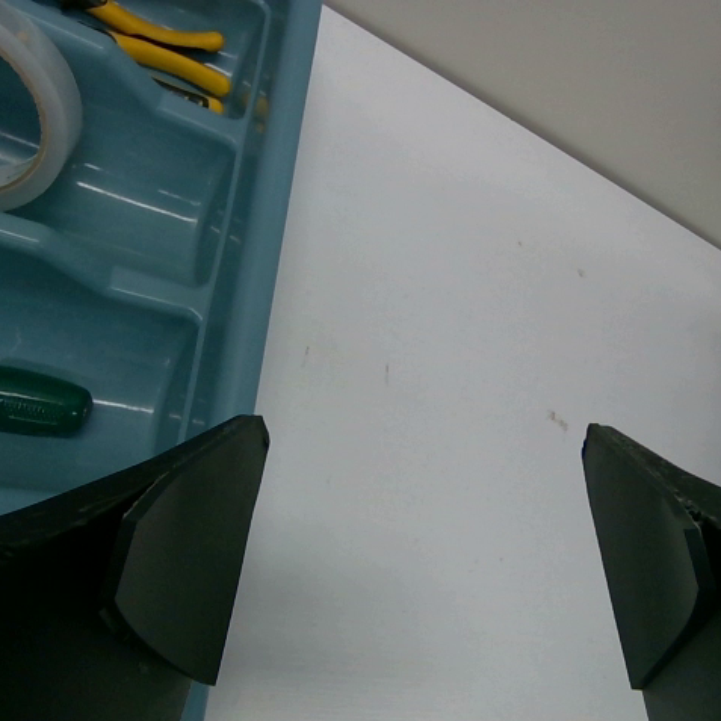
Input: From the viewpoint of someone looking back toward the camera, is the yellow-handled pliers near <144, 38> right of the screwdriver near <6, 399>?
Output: No.
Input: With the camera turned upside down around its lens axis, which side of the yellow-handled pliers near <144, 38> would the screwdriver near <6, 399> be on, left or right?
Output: Right.
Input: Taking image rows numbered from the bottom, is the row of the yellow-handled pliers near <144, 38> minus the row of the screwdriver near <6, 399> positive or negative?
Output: Positive.
